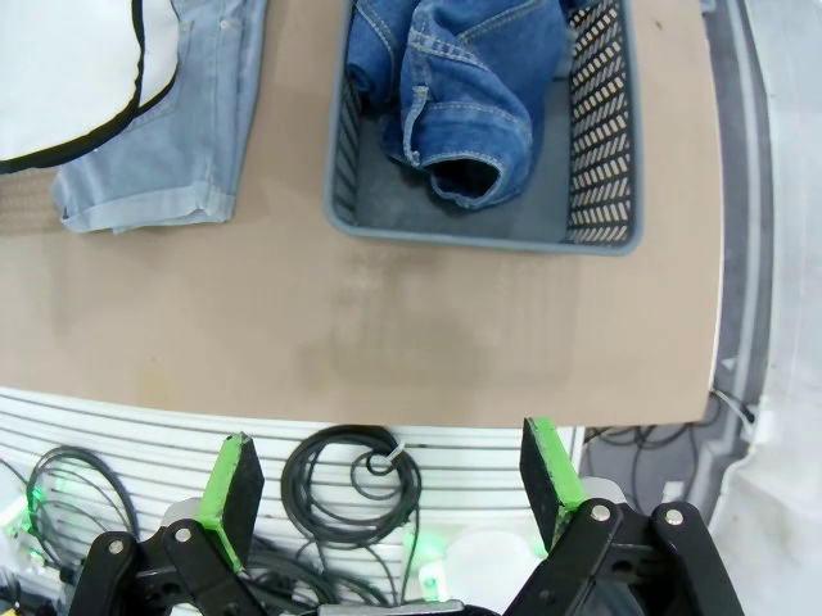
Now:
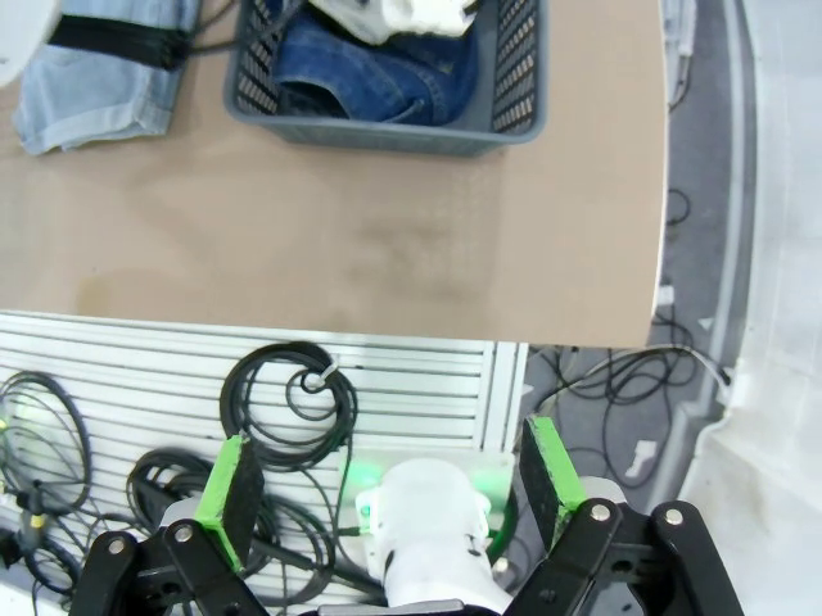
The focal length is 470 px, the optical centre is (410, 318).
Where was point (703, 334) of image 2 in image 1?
[726, 374]
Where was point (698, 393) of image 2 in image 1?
[722, 432]
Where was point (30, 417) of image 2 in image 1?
[70, 491]
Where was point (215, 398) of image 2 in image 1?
[275, 479]
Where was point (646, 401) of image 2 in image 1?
[673, 443]
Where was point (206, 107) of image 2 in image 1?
[274, 193]
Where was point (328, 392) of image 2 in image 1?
[393, 472]
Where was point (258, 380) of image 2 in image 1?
[321, 461]
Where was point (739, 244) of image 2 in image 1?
[758, 283]
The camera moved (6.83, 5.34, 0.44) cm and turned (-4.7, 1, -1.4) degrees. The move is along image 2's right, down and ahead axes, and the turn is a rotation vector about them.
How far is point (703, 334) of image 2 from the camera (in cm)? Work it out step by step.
Match in image 1: (726, 374)
Lens distortion: too large to triangulate
Estimated depth ≈ 142.0 cm
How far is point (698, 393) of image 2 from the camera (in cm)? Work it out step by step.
Match in image 1: (722, 432)
Lens distortion: too large to triangulate
Estimated depth ≈ 146.2 cm
